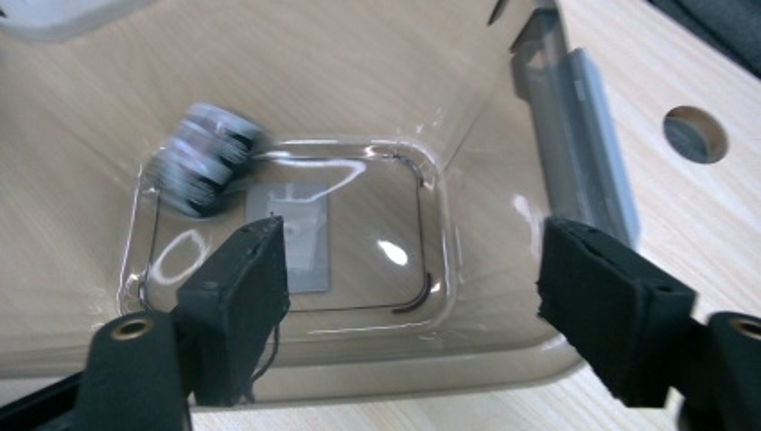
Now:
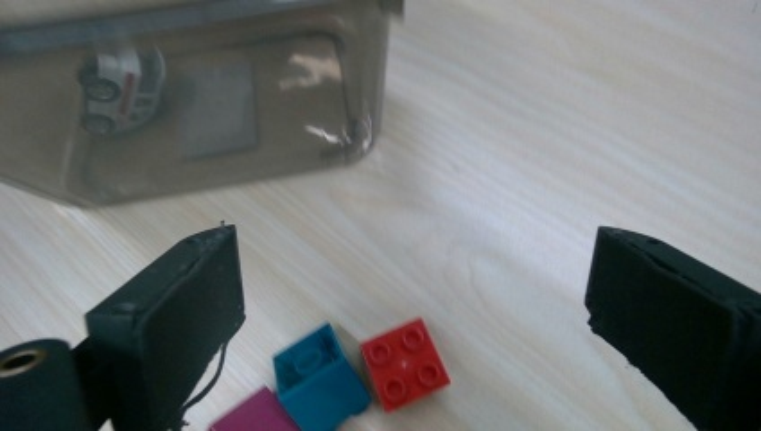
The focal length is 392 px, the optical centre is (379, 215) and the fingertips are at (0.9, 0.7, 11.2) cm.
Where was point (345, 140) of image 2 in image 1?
[419, 299]
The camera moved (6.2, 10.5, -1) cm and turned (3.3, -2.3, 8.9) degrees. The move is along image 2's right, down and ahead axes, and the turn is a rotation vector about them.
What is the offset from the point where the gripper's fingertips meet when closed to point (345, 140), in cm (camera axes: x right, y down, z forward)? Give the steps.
In image 1: (419, 299)
Lens distortion: small
With the camera's turn undone = (419, 299) rotated by (-3.3, 2.3, -8.9) degrees = (450, 315)
Shift in y = 315 − 140 = 175 px
Pixels from centre = 315 − 215 = 100 px
Depth = (focal length × move down − pixels from centre × move ahead) / shift = (392 × 10.5 − 100 × (-1)) / 175 = (4116 − (-100)) / 175 = 4216 / 175 = 24.1 cm
Right of the camera = (x − centre x) × depth / focal length = (345 − 379) × 24.1 / 392 = -2.1 cm
Down from the camera = (y − centre y) × depth / focal length = (140 − 215) × 24.1 / 392 = -4.6 cm
From the fingertips = (right, down, depth) − fingertips = (-2.1, -4.6, 24.1) − (0.9, 0.7, 11.2) = (-3.0, -5.3, 12.9) cm
Between the fingers? no
